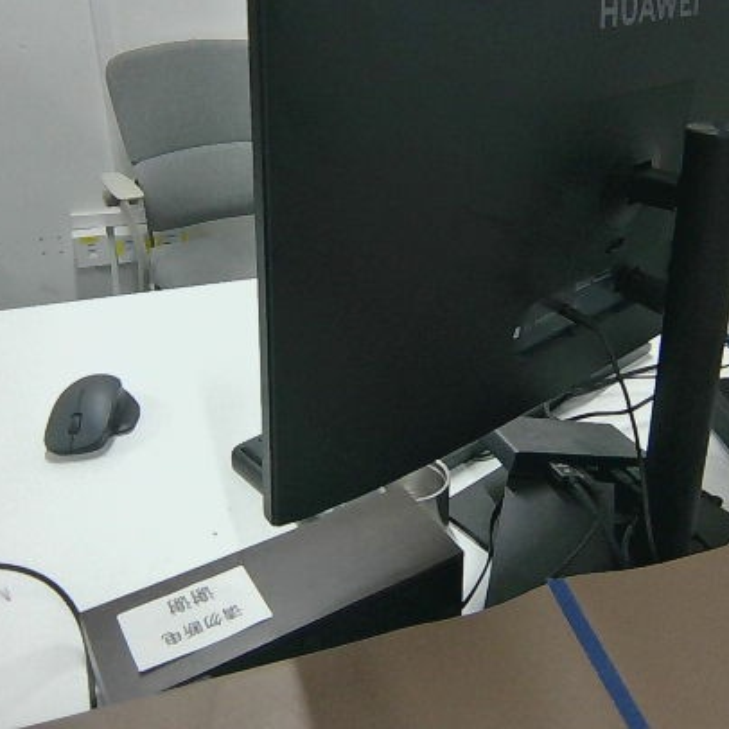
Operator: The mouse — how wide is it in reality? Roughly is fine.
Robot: roughly 87 mm
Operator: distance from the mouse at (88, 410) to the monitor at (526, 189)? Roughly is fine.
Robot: roughly 486 mm
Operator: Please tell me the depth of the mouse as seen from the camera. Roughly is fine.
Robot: roughly 754 mm
